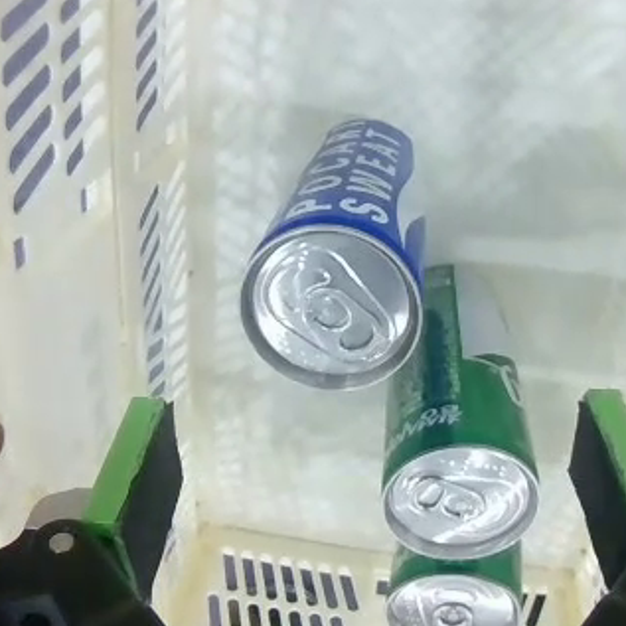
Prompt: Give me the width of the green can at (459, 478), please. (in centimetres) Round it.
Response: approximately 5 centimetres

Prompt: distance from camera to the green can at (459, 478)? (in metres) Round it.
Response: approximately 0.21 metres

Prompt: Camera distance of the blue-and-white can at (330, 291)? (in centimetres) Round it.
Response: approximately 19 centimetres

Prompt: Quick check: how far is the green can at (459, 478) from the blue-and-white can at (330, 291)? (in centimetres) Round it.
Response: approximately 8 centimetres

